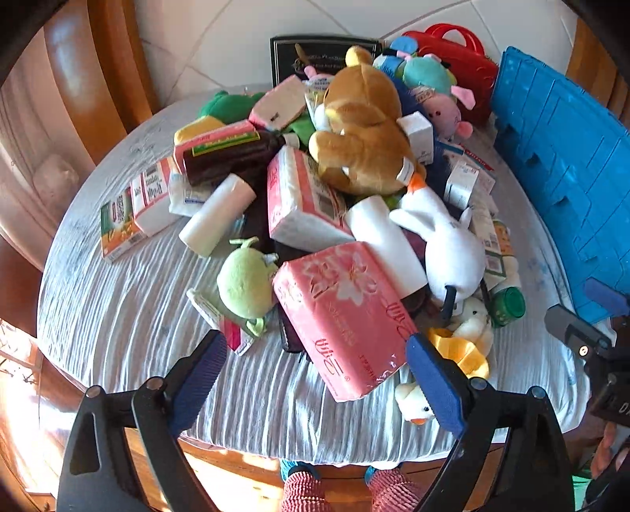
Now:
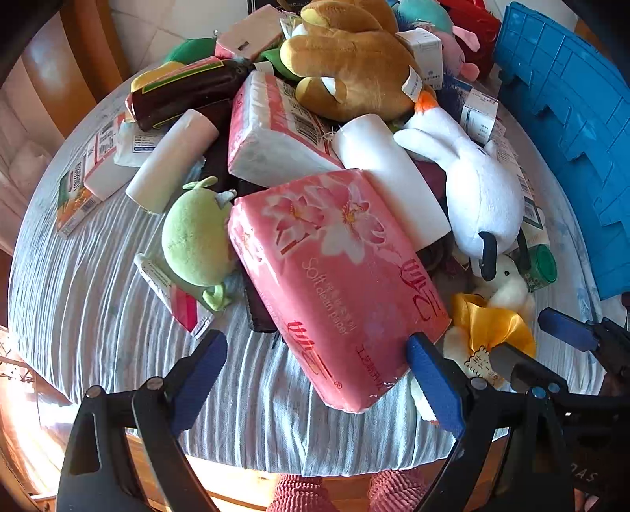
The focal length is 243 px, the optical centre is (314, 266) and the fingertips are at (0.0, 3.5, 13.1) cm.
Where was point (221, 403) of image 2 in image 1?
[256, 404]
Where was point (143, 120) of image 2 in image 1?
[193, 177]
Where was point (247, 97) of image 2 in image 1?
[282, 175]
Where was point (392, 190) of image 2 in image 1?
[384, 256]
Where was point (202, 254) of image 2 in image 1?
[253, 297]
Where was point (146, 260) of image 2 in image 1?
[197, 294]
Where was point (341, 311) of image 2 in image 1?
[349, 333]
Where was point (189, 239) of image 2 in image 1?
[245, 287]
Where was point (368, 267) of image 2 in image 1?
[365, 307]
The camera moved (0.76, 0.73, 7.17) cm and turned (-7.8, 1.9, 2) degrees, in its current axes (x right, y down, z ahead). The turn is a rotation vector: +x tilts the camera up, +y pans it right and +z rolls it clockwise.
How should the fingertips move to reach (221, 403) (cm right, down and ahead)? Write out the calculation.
In image 1: (256, 404)
Lens distortion: significant, but it mostly cancels in the depth
Without the rotation = (256, 404) rotated by (7.8, -1.9, -2) degrees = (255, 366)
Disparity in y = 366 − 403 = -37 px
Pixels from centre = 366 − 266 = 100 px
Depth = (focal length × move down − pixels from centre × move ahead) / disparity = (243 × 0.73 − 100 × 7.17) / (-37) = (177.39 − 717) / (-37) = -539.61 / (-37) = 14.6 cm
Right of the camera ≈ -6.7 cm
Down from the camera ≈ 9.9 cm
Offset = (right, down, depth) − fingertips = (-6.7, 9.9, 14.6) − (0.0, 3.5, 13.1) = (-6.7, 6.4, 1.5) cm
Would the fingertips close on that exact spot? no
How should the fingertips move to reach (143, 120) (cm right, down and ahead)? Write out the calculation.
In image 1: (193, 177)
Lens distortion: too large to triangulate
Depth by eye ≈ 15.6 cm
Right of the camera ≈ -16.3 cm
Down from the camera ≈ -14.0 cm
Offset = (right, down, depth) − fingertips = (-16.3, -14.0, 15.6) − (0.0, 3.5, 13.1) = (-16.3, -17.5, 2.5) cm
Would the fingertips close on that exact spot? no
